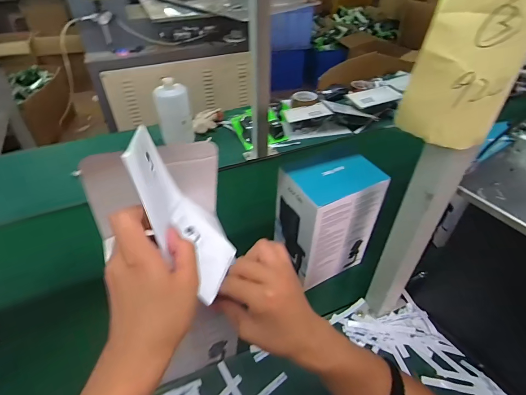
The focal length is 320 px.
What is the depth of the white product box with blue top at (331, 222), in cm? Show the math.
Edge pixels: (308, 160), (308, 289)
True span ≈ 24.1 cm
Span in pixels = 289 − 160 = 129 px
Distance from the camera = focal length × true span / span in pixels = 320 × 24.1 / 129 = 59.8 cm
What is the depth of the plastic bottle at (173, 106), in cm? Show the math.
Edge pixels: (167, 77), (179, 143)
True span ≈ 19.7 cm
Span in pixels = √((179 − 167)² + (143 − 77)²) = 67 px
Distance from the camera = focal length × true span / span in pixels = 320 × 19.7 / 67 = 94.1 cm
